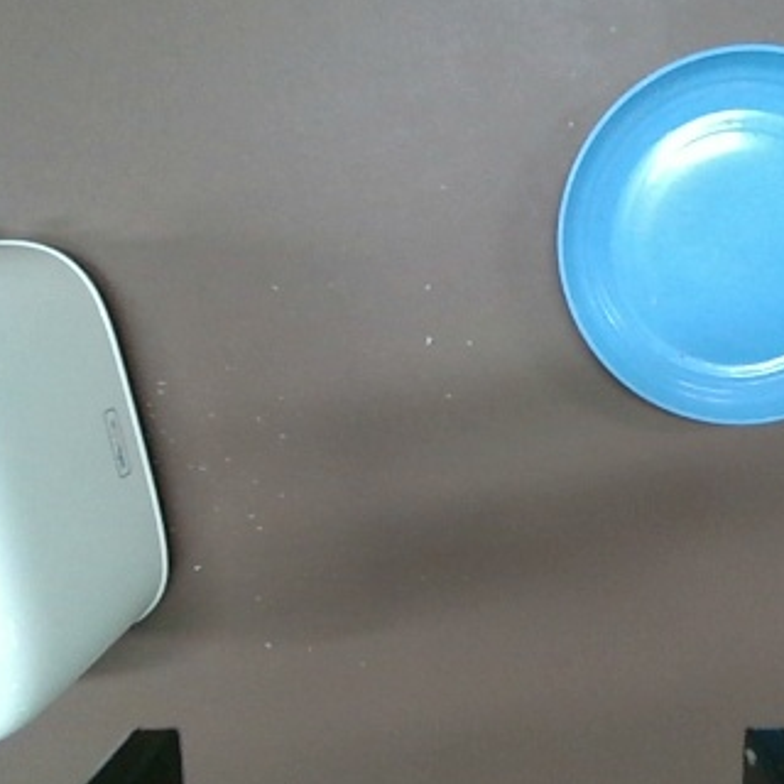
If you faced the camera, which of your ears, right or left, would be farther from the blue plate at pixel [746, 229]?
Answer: Right.
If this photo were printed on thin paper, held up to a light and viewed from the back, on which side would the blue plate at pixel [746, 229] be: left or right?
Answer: Left.
